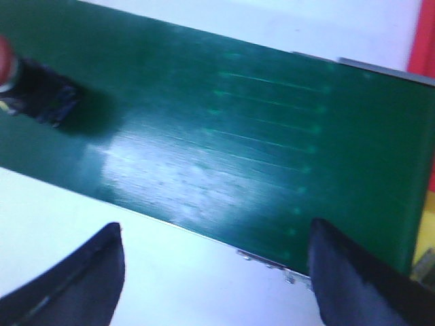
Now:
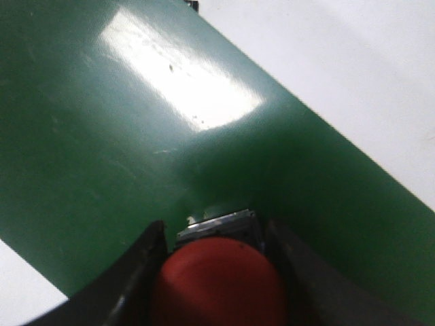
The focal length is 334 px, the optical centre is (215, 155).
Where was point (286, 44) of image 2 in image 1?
[157, 14]
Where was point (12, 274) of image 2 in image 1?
[27, 236]
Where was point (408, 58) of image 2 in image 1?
out of view
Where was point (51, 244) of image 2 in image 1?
[31, 156]
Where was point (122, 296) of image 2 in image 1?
on the gripper
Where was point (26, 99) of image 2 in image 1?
out of view
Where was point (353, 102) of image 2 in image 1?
[212, 30]
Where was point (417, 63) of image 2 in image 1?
out of view
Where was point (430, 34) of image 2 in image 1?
out of view
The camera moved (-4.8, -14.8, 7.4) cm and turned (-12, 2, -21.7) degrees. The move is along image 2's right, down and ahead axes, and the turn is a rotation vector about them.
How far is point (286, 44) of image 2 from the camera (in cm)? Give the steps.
Match in image 1: (157, 14)
Lens distortion: small
Corrected for the turn = (157, 14) rotated by (12, -2, 21.7) degrees = (215, -93)
Parallax in y = -93 − 44 = -137 px
Pixels from centre = -93 − 155 = -248 px
Depth = (focal length × move down − pixels from centre × move ahead) ÷ parallax = (334 × (-14.8) − (-248) × 7.4) ÷ (-137) = (-4943.2 − (-1835.2)) ÷ (-137) = -3108 ÷ (-137) = 22.7 cm
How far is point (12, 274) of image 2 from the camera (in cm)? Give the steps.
Match in image 1: (27, 236)
Lens distortion: small
Corrected for the turn = (27, 236) rotated by (12, -2, 21.7) degrees = (9, 89)
Parallax in y = 89 − 274 = -185 px
Pixels from centre = 89 − 155 = -66 px
Depth = (focal length × move down − pixels from centre × move ahead) ÷ parallax = (334 × (-14.8) − (-66) × 7.4) ÷ (-185) = (-4943.2 − (-488.4)) ÷ (-185) = -4454.8 ÷ (-185) = 24.1 cm
